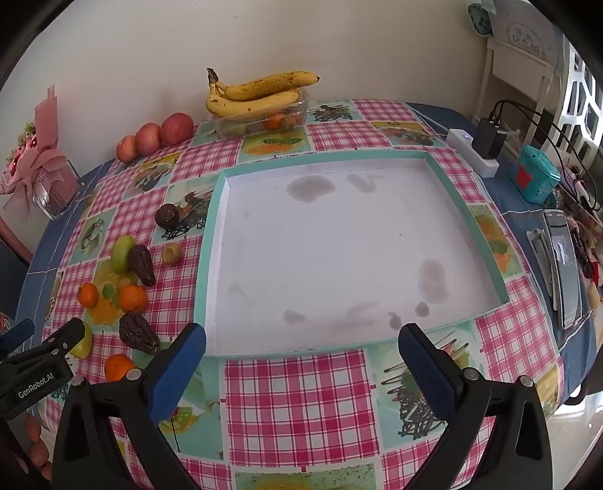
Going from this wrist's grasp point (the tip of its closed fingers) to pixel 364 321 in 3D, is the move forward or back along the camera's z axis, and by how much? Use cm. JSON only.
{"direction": "forward", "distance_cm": 6.0}

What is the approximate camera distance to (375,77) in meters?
0.393

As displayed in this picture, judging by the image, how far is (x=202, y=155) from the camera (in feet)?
1.160

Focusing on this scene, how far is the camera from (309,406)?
157mm

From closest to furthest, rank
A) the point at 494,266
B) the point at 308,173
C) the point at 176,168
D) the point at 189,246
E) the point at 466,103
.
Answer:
the point at 494,266
the point at 189,246
the point at 308,173
the point at 176,168
the point at 466,103

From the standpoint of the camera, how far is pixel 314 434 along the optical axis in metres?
0.143

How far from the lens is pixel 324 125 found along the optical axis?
372 mm

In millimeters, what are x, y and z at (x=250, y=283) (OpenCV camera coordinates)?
(-48, 23, 218)

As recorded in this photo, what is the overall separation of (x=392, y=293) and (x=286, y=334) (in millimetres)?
102

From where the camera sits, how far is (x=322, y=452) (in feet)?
0.433

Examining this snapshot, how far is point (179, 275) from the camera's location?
0.234 metres

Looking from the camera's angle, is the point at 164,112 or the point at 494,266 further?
the point at 164,112

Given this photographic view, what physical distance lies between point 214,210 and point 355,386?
227mm

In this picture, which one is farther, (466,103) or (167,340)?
(466,103)

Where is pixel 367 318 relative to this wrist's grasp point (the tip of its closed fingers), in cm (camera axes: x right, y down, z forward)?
(5.7, 1.5, 6.1)

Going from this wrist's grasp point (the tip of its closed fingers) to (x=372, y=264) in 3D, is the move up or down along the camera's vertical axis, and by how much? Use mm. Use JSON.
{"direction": "up", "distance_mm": 32}

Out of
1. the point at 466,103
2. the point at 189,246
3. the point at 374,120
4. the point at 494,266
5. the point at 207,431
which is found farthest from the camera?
the point at 466,103

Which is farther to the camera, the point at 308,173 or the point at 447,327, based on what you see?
the point at 308,173

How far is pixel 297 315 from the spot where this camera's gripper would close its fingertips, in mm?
70

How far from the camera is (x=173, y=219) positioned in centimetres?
26.1

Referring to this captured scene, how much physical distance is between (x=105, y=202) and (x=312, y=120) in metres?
0.454

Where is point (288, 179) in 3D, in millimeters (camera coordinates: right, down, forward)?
(-16, -103, 289)

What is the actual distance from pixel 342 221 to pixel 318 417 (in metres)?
0.193

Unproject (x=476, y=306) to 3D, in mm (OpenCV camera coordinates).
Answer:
(177, 48, 179)

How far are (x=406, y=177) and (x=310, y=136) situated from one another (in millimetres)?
171

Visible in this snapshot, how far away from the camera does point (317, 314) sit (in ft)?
0.644

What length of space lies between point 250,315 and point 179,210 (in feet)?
0.641
